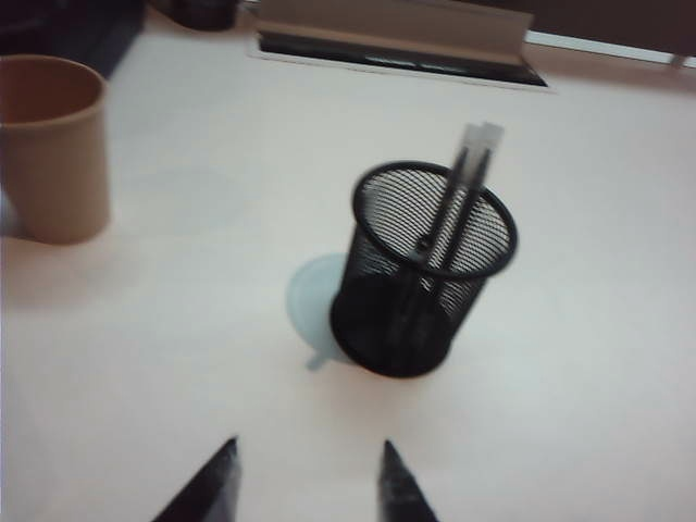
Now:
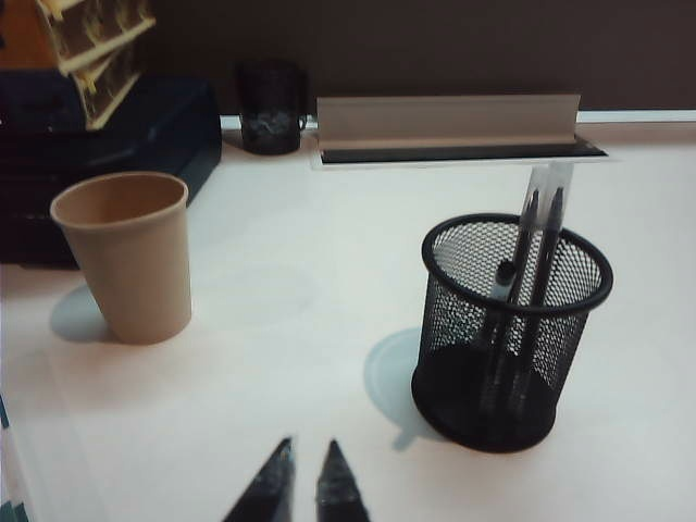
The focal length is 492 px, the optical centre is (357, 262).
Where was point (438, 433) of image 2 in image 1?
[348, 357]
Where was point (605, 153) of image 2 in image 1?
[545, 84]
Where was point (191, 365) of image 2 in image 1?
[111, 273]
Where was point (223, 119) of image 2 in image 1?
out of view
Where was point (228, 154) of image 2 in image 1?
[153, 22]
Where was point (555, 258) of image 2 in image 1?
[472, 215]
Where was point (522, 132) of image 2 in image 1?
[471, 44]
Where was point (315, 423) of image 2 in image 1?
[236, 340]
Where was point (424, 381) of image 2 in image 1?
[341, 309]
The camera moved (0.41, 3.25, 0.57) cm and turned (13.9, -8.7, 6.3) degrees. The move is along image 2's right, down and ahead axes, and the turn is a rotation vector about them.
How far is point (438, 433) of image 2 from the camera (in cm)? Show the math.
Match in image 1: (348, 357)
Lens distortion: small
Without the rotation = (348, 357) rotated by (-13.9, 8.7, -6.3) degrees = (444, 488)
Shift in y = 488 - 433 = 55 px
Pixels from centre = 488 - 262 = 226 px
Depth = (focal length × move down - pixels from centre × move ahead) / shift = (492 × 3.25 - 226 × 0.57) / 55 = (1599 - 128.82) / 55 = 1470.18 / 55 = 26.7 cm
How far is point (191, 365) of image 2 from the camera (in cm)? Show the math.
Match in image 1: (111, 273)
Lens distortion: small
Without the rotation = (111, 273) rotated by (-13.9, 8.7, -6.3) degrees = (200, 414)
Shift in y = 414 - 365 = 49 px
Pixels from centre = 414 - 262 = 152 px
Depth = (focal length × move down - pixels from centre × move ahead) / shift = (492 × 3.25 - 152 × 0.57) / 49 = (1599 - 86.64) / 49 = 1512.36 / 49 = 30.9 cm
